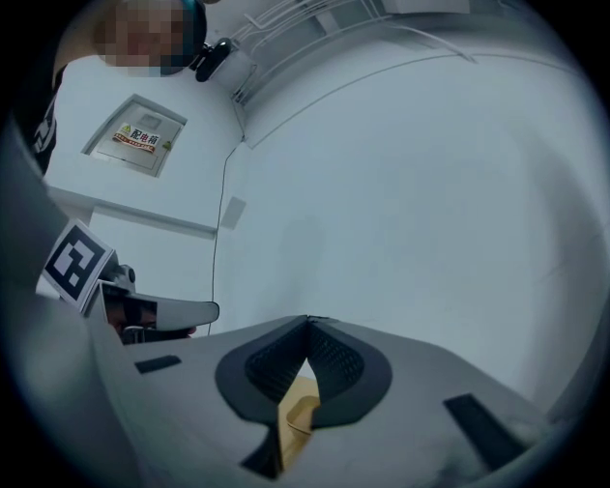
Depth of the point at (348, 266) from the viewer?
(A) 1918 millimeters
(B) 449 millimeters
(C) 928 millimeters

(B) 449 millimeters

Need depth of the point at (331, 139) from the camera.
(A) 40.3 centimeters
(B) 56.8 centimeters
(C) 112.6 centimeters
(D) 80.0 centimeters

(B) 56.8 centimeters

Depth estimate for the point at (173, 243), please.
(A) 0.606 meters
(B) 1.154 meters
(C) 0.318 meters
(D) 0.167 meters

(A) 0.606 meters

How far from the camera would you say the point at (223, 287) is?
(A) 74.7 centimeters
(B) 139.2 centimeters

(A) 74.7 centimeters

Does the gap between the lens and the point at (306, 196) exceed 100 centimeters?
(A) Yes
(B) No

(B) No

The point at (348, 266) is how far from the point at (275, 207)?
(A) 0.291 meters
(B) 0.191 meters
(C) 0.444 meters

(C) 0.444 meters

